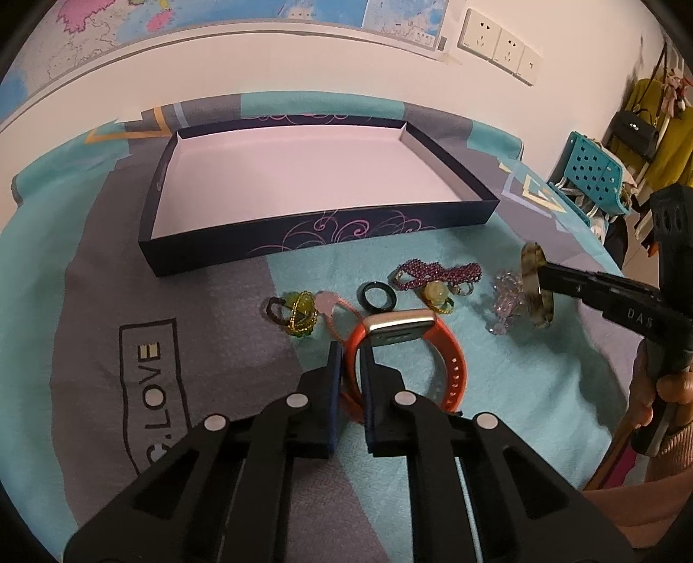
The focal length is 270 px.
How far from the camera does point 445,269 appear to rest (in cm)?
19.0

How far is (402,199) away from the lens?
0.237 m

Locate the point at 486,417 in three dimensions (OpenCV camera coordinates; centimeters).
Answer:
(4.0, 4.0, 6.2)

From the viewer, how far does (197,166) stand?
218 mm

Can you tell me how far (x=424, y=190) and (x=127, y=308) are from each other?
276 millimetres

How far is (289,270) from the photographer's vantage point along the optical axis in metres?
0.165

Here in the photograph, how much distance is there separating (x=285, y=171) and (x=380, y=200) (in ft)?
0.306

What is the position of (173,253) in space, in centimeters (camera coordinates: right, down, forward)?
(-10.3, -1.6, 13.3)

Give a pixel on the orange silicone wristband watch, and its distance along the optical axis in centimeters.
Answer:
(407, 346), 14.7 centimeters

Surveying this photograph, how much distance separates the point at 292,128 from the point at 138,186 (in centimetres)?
18.4

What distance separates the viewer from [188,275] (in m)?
0.147

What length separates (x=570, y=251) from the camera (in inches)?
10.43

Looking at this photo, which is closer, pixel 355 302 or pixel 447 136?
pixel 355 302

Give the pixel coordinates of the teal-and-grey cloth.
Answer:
[108, 269]

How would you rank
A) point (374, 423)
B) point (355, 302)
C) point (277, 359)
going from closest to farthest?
point (374, 423) < point (277, 359) < point (355, 302)

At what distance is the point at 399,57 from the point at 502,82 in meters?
0.257

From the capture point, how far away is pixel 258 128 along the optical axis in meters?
0.255

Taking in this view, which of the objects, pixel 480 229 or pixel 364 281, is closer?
pixel 364 281

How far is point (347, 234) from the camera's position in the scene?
0.600 ft
